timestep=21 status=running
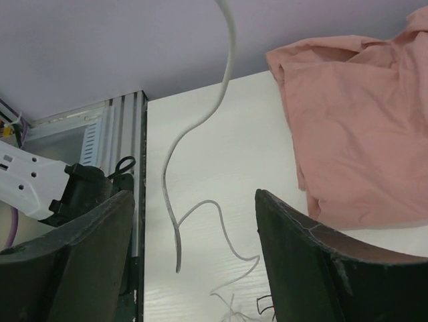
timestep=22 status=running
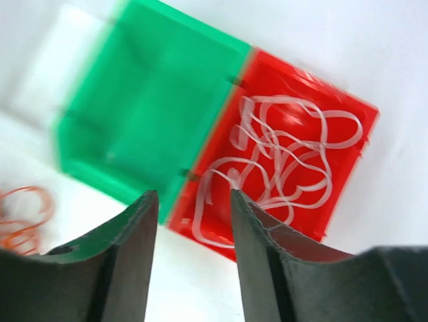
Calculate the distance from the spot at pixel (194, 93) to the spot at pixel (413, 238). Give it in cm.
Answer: ~28.7 centimeters
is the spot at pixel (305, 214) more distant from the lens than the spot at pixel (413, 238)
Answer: nope
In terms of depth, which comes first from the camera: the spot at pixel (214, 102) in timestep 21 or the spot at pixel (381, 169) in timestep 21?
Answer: That would be the spot at pixel (381, 169) in timestep 21.
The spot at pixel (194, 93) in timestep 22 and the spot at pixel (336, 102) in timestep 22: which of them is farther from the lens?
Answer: I think the spot at pixel (194, 93) in timestep 22.
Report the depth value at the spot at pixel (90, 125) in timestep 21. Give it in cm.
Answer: About 60.4 centimeters.
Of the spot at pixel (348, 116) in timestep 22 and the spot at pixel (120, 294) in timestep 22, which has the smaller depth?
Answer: It's the spot at pixel (120, 294) in timestep 22.
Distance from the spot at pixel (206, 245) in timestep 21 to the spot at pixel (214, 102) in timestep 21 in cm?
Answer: It comes to 26.7 centimeters.
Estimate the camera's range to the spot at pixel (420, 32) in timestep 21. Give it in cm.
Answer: It's roughly 46.2 centimeters from the lens.
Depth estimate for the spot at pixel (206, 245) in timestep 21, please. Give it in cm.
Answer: 41.5 centimeters from the camera.
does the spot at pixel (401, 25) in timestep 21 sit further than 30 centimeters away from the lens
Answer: yep
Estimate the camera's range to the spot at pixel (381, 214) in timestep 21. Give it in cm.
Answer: 37.3 centimeters or so.
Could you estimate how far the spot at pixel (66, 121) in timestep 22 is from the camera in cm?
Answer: 23.8 centimeters or so.
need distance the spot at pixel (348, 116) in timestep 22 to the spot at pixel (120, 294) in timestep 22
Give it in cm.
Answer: Approximately 24.2 centimeters.
